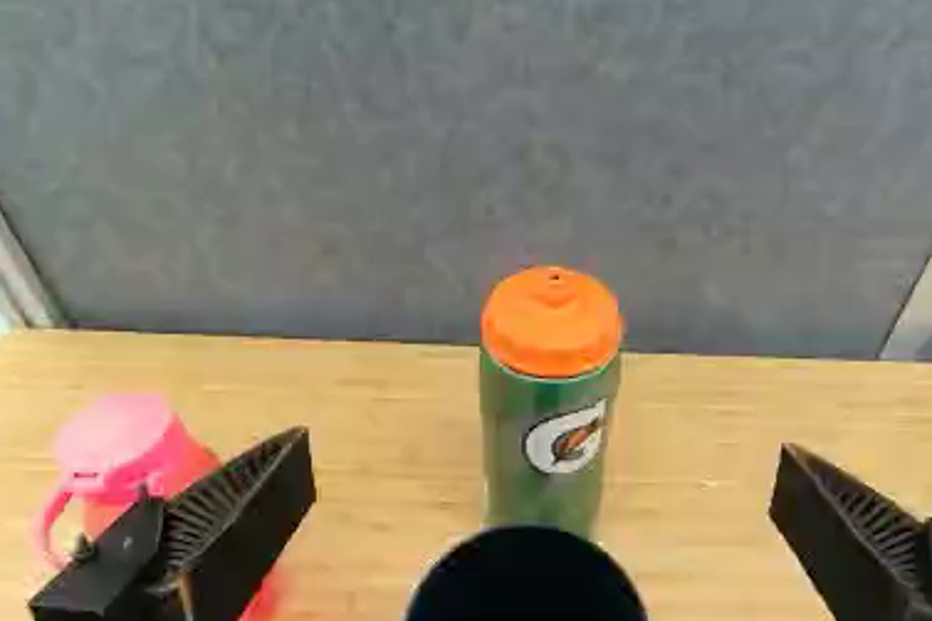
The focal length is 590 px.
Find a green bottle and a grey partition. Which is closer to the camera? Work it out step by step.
Green bottle: pixel (522, 419), depth ~ 29.4 cm
Grey partition: pixel (473, 25), depth ~ 41.0 cm
Depths: 29.4 < 41.0
Closer: green bottle
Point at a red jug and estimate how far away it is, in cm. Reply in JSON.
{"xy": [117, 451], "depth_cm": 25.5}
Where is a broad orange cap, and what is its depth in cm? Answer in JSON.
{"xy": [552, 322], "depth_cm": 27.6}
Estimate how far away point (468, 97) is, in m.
0.442
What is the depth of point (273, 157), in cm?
47.2
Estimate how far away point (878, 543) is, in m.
0.132
